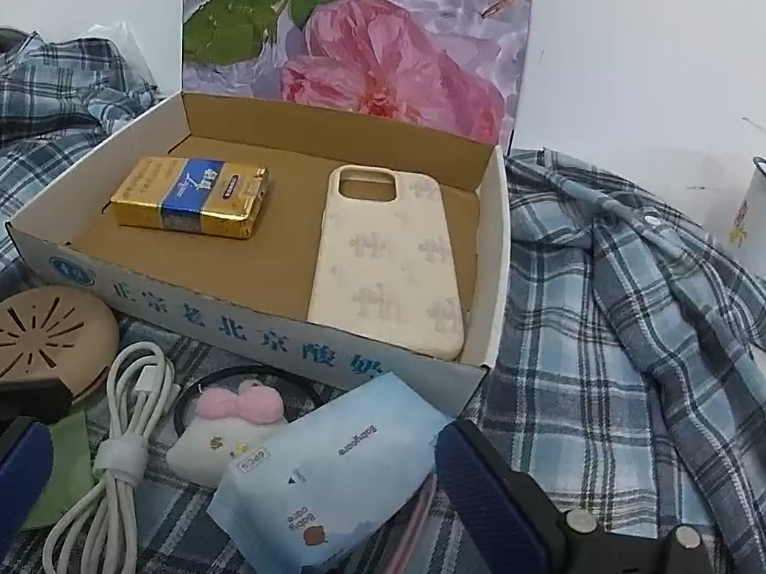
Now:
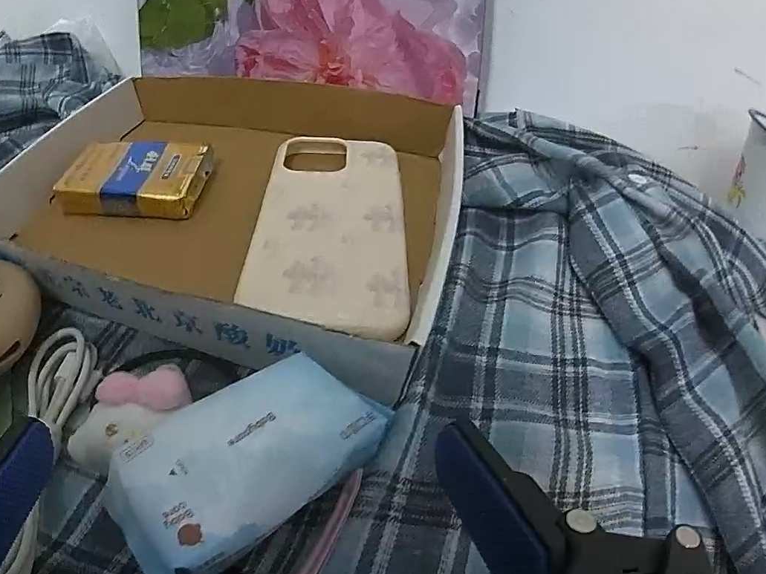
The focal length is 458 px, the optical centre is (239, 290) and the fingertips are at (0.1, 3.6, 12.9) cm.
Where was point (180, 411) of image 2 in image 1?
[286, 425]
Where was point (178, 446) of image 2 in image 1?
[293, 457]
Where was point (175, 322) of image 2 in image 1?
[262, 341]
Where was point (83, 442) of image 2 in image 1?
[186, 455]
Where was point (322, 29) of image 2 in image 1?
[370, 60]
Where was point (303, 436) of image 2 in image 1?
[400, 446]
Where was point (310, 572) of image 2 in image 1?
[398, 565]
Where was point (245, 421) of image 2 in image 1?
[351, 433]
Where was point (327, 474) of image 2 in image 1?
[420, 480]
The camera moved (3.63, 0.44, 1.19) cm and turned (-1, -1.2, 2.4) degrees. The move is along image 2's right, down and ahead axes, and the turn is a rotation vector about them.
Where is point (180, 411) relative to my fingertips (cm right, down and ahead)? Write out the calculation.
Match in image 1: (286, 425)
Lens distortion: small
With the camera's turn undone = (286, 425) rotated by (1, 1.2, -2.4) degrees = (301, 414)
Disparity in x = 301 − 180 = 121 px
Pixels from centre = 301 − 239 = 62 px
Depth = (focal length × move right − pixels from centre × move ahead) ÷ disparity = (458 × 3.63 − 62 × 1.19) ÷ 121 = (1662.54 − 73.78) ÷ 121 = 1588.76 ÷ 121 = 13.1 cm
Right of the camera = (x − centre x) × depth ÷ focal length = (180 − 239) × 13.1 ÷ 458 = -1.7 cm
Down from the camera = (y − centre y) × depth ÷ focal length = (411 − 290) × 13.1 ÷ 458 = 3.5 cm
From the fingertips = (right, down, depth) − fingertips = (-1.7, 3.5, 13.1) − (0.1, 3.6, 12.9) = (-1.8, -0.1, 0.2) cm
Between the fingers? yes
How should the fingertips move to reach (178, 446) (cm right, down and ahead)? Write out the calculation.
Match in image 1: (293, 457)
Lens distortion: small
With the camera's turn undone = (293, 457) rotated by (1, 1.2, -2.4) degrees = (309, 446)
Disparity in x = 309 − 178 = 131 px
Pixels from centre = 309 − 239 = 70 px
Depth = (focal length × move right − pixels from centre × move ahead) ÷ disparity = (458 × 3.63 − 70 × 1.19) ÷ 131 = (1662.54 − 83.3) ÷ 131 = 1579.24 ÷ 131 = 12.1 cm
Right of the camera ≈ -1.7 cm
Down from the camera ≈ 4.3 cm
From the fingertips = (right, down, depth) − fingertips = (-1.7, 4.3, 12.1) − (0.1, 3.6, 12.9) = (-1.8, 0.7, -0.8) cm
Between the fingers? yes
